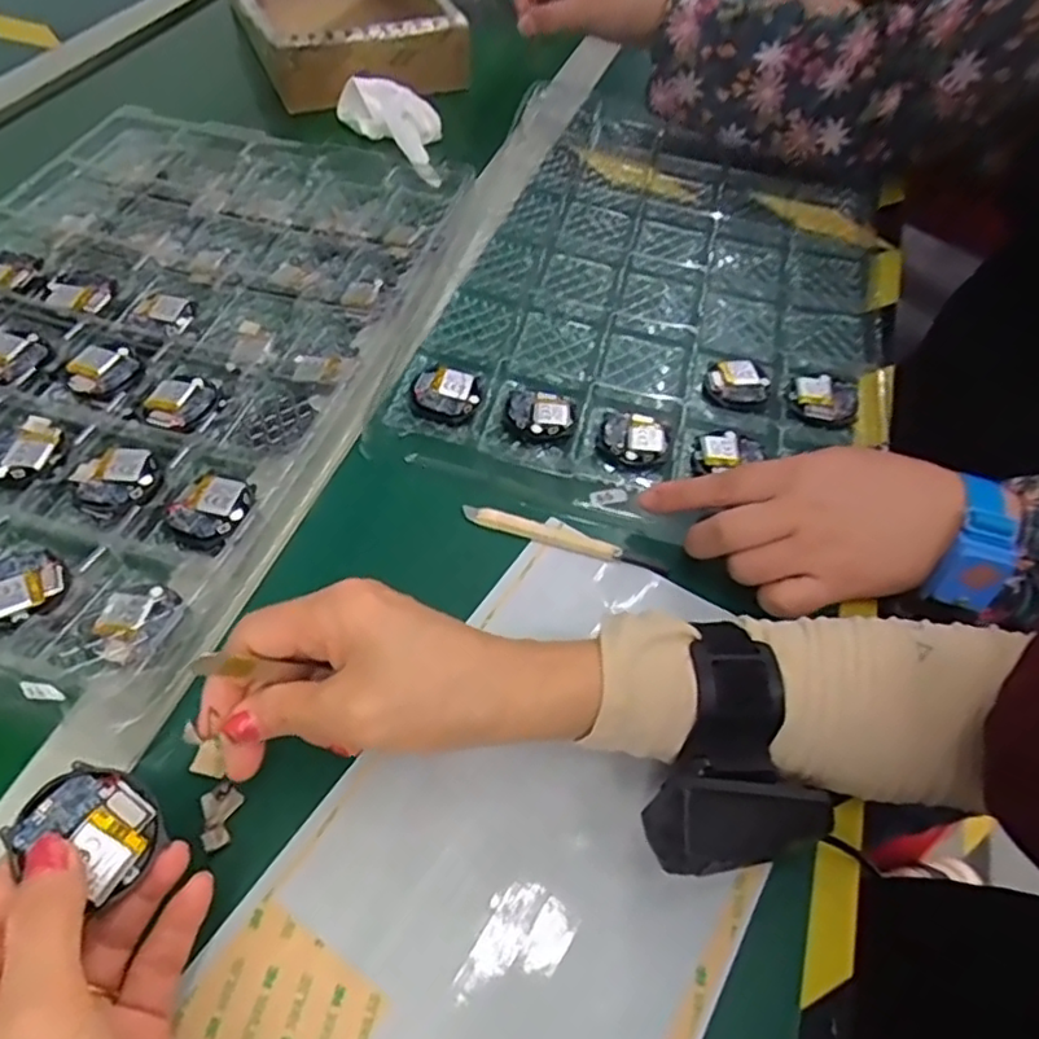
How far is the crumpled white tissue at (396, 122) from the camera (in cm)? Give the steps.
Opposite edges: (336, 106), (441, 180)
Actual size across the line of sight ~ 10.9 cm
Size in pixels = sqrt((441 - 336)**2 + (180 - 106)**2) = 128 px
Focal length ~ 750 px
Depth = focal length * actual size / size in pixels = 750 * 10.9 / 128 = 63.9 cm
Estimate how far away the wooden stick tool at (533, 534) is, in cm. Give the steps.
Opposite edges: (462, 509), (622, 553)
Actual size across the line of sight ~ 8.9 cm
Size in pixels = sqrt((622 - 462)**2 + (553 - 509)**2) = 166 px
Depth = focal length * actual size / size in pixels = 750 * 8.9 / 166 = 40.2 cm
